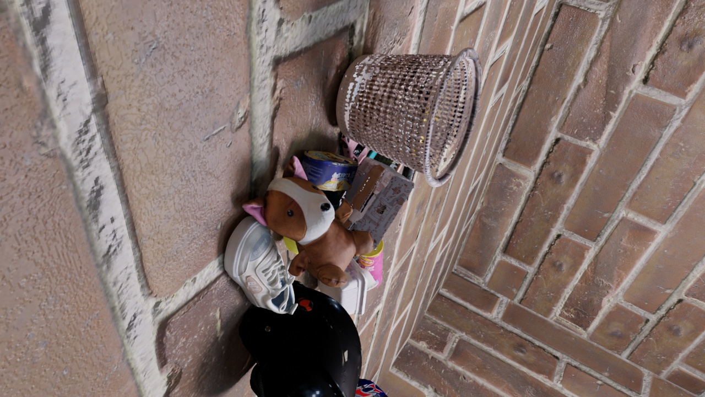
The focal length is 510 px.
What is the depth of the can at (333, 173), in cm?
86.9
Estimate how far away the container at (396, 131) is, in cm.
103.8
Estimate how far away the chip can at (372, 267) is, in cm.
139.5
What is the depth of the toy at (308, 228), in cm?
76.9
